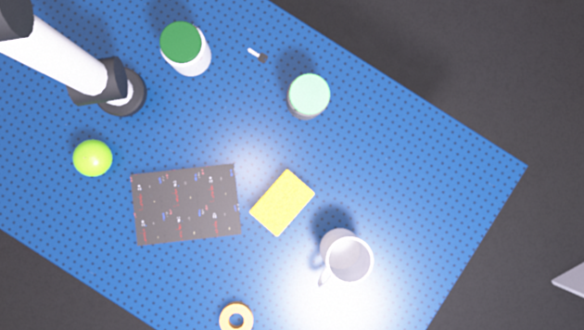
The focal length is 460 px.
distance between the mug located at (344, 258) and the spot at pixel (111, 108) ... 54.1 centimetres
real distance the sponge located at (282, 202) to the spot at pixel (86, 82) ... 41.3 centimetres
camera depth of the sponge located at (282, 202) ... 89.6 centimetres
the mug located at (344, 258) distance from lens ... 92.9 centimetres
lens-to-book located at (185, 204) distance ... 90.4 centimetres
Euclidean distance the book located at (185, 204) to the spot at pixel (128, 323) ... 84.7 centimetres
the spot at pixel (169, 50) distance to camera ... 79.2 centimetres
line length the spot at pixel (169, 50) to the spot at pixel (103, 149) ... 23.2 centimetres
